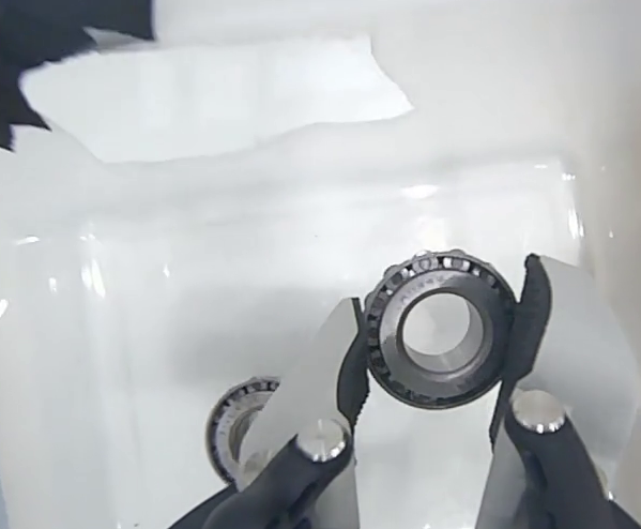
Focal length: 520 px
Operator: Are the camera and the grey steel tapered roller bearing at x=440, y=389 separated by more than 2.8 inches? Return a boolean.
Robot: True
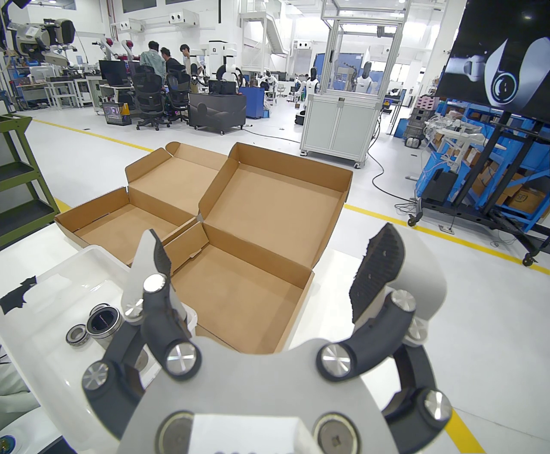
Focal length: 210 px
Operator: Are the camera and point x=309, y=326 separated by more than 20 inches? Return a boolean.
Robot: False
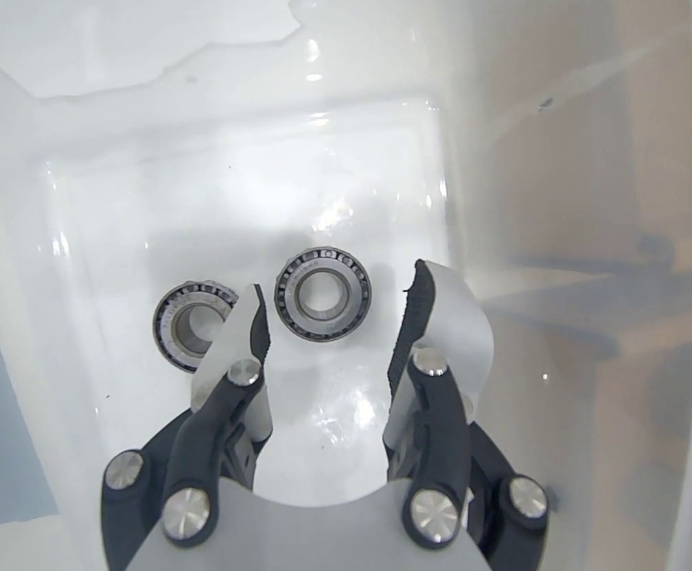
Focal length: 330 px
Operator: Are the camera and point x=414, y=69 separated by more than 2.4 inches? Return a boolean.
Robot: True
